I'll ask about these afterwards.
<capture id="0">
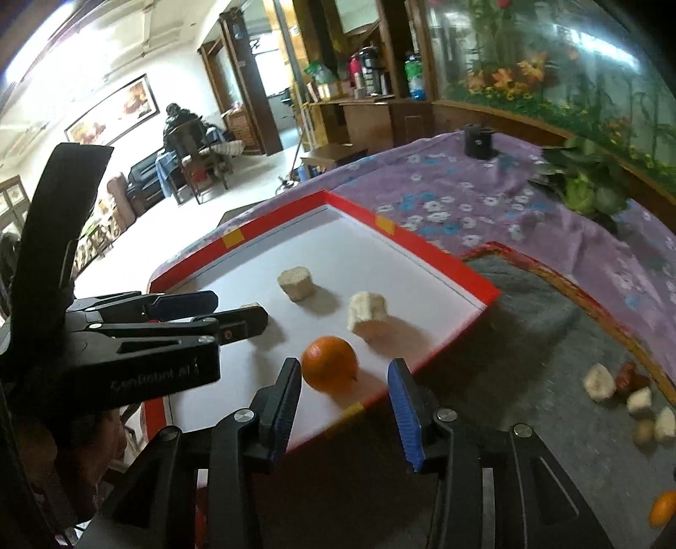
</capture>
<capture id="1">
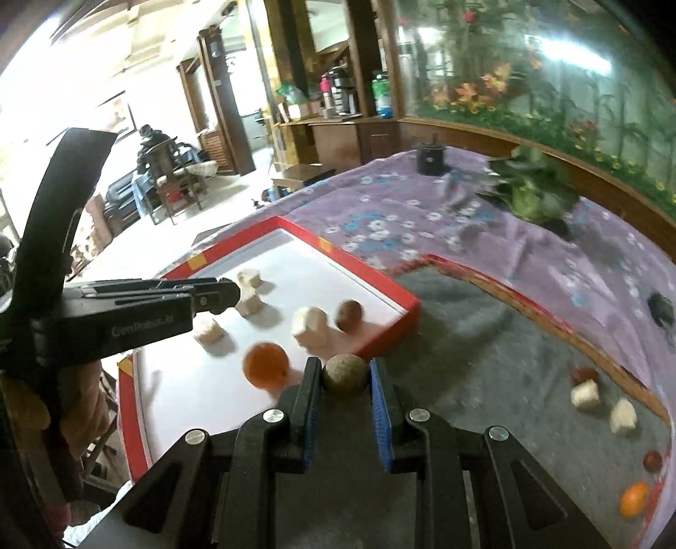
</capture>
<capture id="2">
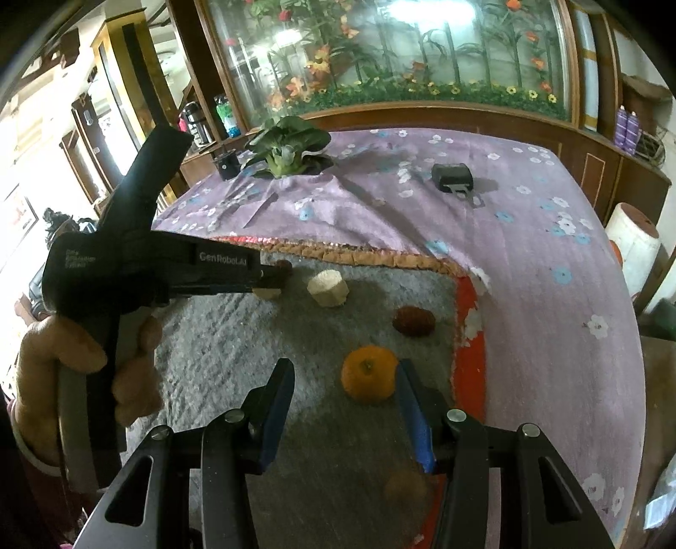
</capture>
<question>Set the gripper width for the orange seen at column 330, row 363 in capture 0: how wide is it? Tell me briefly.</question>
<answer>About 0.036 metres, judging by the image.</answer>
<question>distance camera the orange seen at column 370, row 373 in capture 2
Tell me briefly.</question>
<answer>It's roughly 0.133 metres from the lens.</answer>
